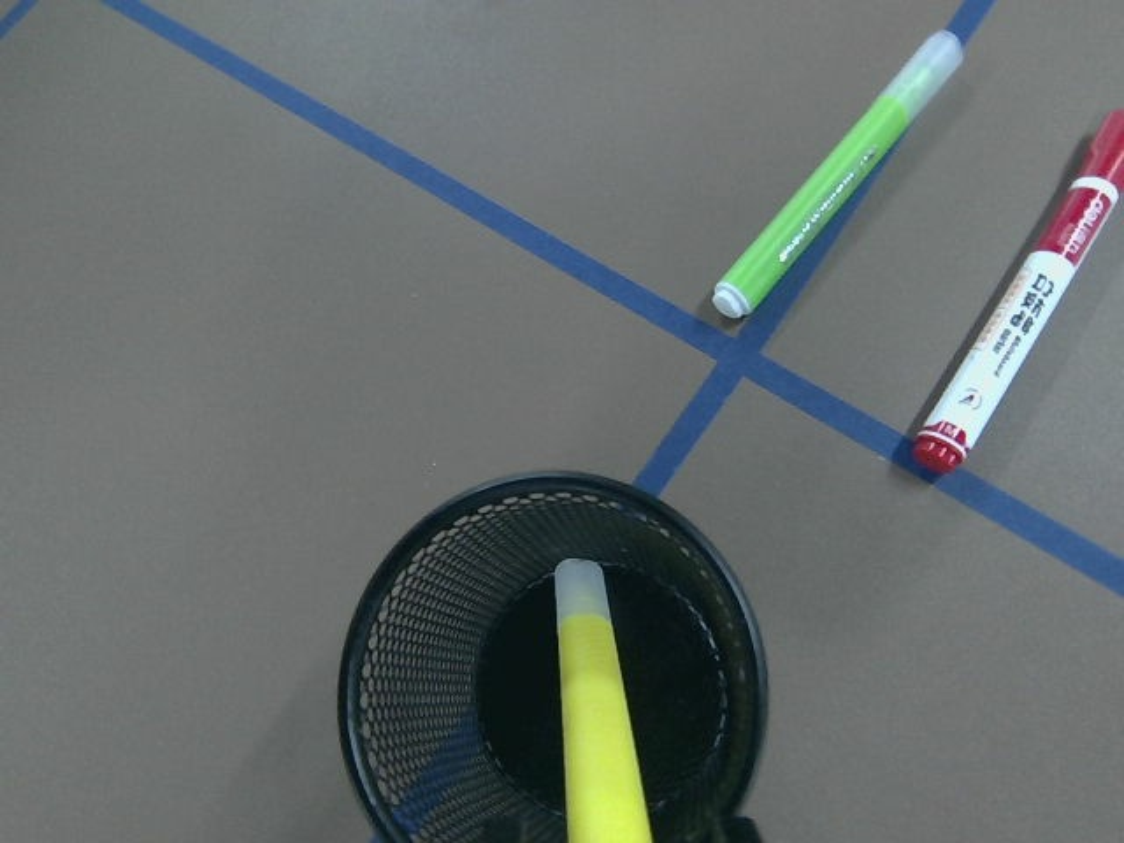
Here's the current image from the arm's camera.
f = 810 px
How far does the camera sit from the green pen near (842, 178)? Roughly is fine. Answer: 29 cm
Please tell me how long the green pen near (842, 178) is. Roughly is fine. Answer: 14 cm
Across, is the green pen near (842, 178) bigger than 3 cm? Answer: no
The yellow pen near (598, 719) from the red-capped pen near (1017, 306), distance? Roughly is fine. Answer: 19 cm
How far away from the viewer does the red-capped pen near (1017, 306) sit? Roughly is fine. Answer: 26 cm
